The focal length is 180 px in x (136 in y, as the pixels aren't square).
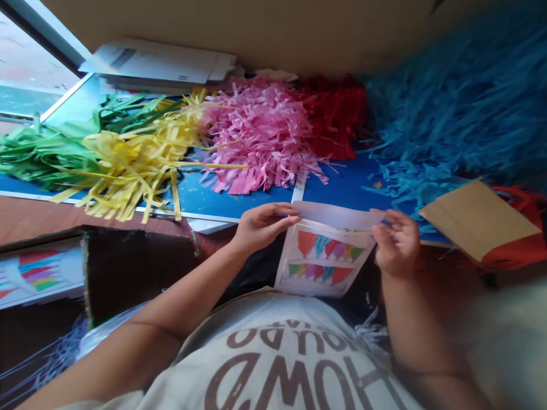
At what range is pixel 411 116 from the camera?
0.363 m

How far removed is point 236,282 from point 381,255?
1.008 feet

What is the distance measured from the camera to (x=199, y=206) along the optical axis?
391 mm

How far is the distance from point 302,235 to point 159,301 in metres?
0.245

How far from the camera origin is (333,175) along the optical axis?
40.3 centimetres

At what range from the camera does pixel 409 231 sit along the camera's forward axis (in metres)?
0.235

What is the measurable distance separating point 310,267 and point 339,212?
0.148m

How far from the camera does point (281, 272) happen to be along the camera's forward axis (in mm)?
347

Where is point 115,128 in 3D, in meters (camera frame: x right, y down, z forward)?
(-0.324, -0.214, 0.438)

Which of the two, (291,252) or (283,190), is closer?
(291,252)

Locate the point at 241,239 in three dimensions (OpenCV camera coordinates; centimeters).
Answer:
(-4.7, 7.0, 28.4)

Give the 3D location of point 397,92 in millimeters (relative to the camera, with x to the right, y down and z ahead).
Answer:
(295, -360, 386)

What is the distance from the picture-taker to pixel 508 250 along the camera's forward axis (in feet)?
0.987

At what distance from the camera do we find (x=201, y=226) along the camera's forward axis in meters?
0.865

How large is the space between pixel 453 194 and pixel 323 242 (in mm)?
327

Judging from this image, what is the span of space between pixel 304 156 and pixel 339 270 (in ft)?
1.068

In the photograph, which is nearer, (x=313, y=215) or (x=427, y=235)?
(x=313, y=215)

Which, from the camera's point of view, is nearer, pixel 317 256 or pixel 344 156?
pixel 317 256

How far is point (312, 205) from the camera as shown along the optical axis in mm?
279

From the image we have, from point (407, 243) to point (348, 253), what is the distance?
9.1 centimetres

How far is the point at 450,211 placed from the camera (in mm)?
327
